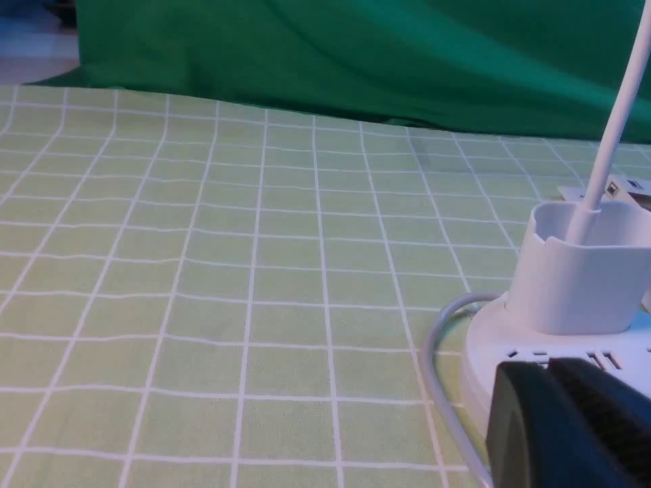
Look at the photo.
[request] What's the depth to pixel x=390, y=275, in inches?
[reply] 16.5 in
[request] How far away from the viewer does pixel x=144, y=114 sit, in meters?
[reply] 0.588 m
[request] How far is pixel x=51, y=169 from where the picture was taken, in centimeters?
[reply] 50.6 cm
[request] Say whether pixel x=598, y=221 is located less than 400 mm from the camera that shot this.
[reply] Yep
